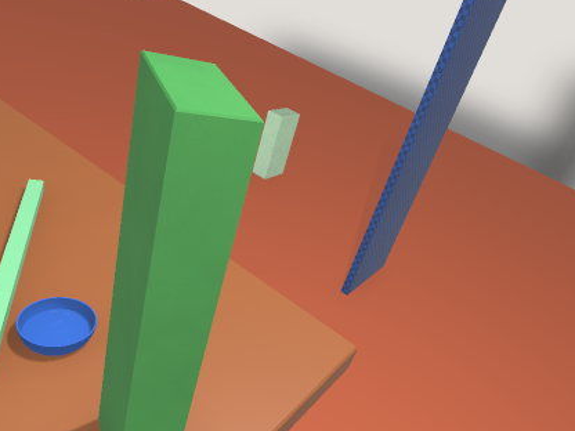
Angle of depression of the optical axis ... 28°
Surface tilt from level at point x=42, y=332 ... 0°
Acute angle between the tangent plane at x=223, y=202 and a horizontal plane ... 90°
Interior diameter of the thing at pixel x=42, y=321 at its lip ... 2 inches
